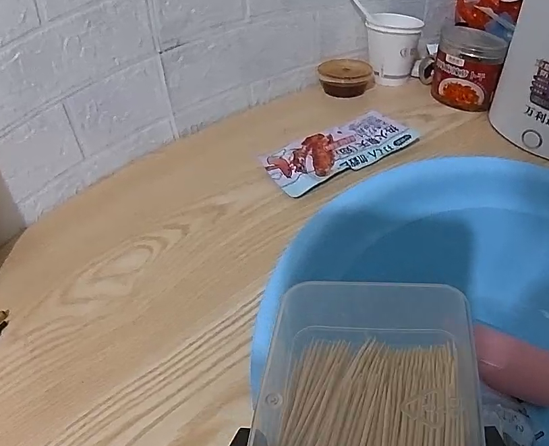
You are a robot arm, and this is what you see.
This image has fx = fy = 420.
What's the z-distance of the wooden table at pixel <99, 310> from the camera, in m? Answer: 0.277
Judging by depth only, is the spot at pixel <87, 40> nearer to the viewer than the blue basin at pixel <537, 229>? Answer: No.
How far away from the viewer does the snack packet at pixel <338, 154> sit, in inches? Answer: 14.3
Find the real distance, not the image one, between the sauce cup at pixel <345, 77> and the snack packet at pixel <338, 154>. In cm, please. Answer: 13.9
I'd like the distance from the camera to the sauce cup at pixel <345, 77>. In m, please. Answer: 0.451
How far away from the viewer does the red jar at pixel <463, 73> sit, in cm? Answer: 40.8
